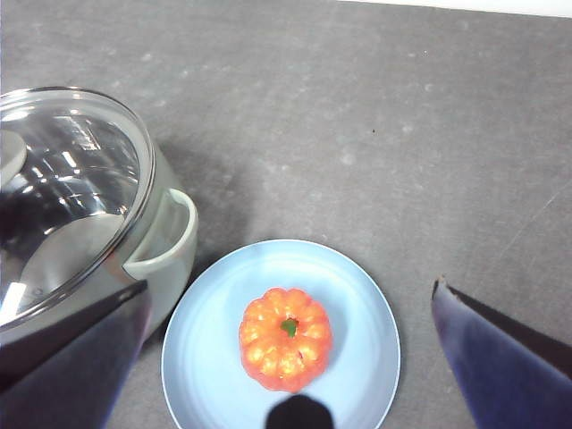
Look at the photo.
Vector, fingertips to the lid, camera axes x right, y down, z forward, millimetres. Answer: [-211, -77, 264]
